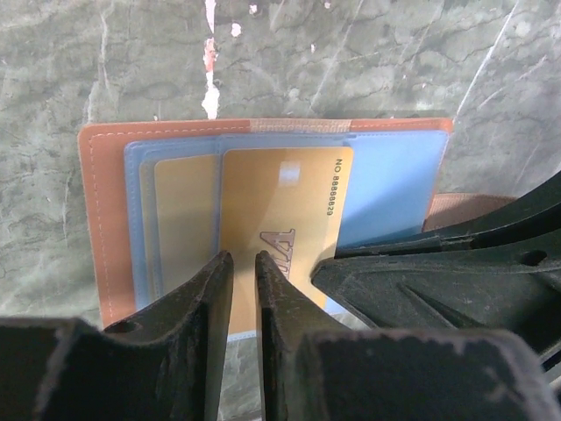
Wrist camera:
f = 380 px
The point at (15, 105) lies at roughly 10.6 cm from the camera.
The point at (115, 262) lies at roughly 13.7 cm from the camera.
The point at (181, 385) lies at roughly 6.4 cm from the camera.
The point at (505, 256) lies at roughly 14.1 cm from the camera.
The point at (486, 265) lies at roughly 14.1 cm from the camera.
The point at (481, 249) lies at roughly 14.7 cm from the camera.
